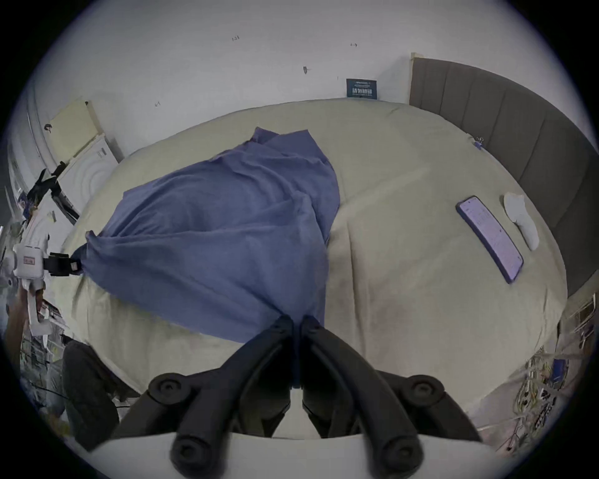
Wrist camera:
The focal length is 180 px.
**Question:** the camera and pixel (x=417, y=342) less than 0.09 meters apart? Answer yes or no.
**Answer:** No

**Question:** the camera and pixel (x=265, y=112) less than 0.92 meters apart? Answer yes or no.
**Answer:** Yes

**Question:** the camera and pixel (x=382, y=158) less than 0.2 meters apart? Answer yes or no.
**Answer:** No

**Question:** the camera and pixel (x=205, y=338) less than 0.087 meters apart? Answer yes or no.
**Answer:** No

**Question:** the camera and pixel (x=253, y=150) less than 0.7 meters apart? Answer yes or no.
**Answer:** Yes

